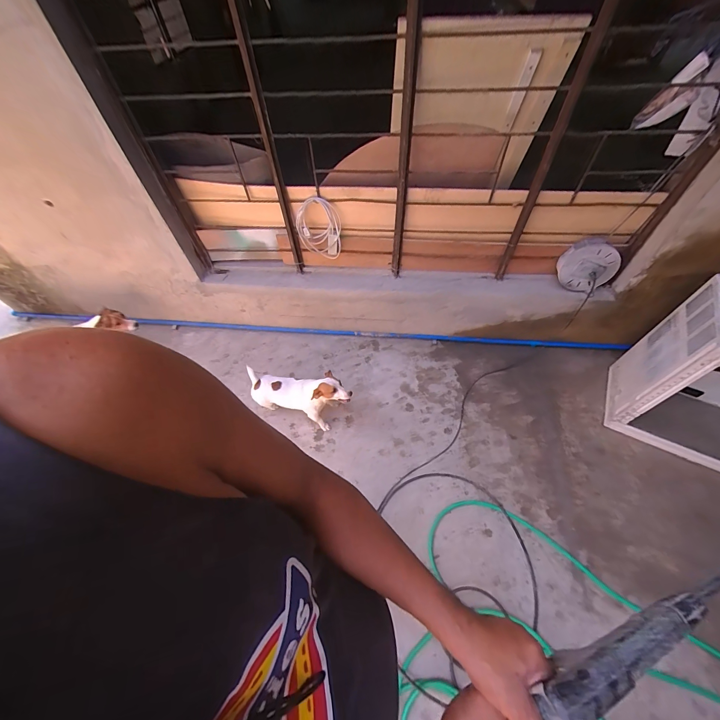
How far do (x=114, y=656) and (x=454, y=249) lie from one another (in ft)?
5.400

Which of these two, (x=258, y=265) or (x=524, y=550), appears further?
(x=258, y=265)

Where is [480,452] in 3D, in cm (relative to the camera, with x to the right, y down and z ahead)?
(58.1, 44.7, 153.2)

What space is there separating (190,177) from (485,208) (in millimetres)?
1259

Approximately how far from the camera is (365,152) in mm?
1238

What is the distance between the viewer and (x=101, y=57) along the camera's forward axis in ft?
3.108

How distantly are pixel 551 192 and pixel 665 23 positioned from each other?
1.539 ft

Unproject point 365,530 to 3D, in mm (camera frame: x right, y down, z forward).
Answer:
(6, 203, 377)

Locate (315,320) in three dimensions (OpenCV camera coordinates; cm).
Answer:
(-26.0, -23.3, 186.7)

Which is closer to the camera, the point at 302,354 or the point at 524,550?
the point at 524,550

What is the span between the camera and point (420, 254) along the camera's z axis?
5.170 ft

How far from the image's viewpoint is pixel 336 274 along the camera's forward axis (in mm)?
1702

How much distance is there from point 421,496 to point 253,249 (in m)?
1.464

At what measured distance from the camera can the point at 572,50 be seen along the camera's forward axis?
3.015 ft

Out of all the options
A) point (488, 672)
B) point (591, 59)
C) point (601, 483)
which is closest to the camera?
point (488, 672)

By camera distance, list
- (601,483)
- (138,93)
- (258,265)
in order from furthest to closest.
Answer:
(258,265) > (601,483) > (138,93)

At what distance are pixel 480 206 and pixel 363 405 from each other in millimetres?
1081

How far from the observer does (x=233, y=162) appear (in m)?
1.311

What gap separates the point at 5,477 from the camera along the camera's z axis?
0.437ft

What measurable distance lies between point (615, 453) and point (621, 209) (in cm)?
107.4

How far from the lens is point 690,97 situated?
38.19 inches

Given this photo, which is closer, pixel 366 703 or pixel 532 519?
pixel 366 703

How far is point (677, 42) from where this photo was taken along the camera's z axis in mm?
877
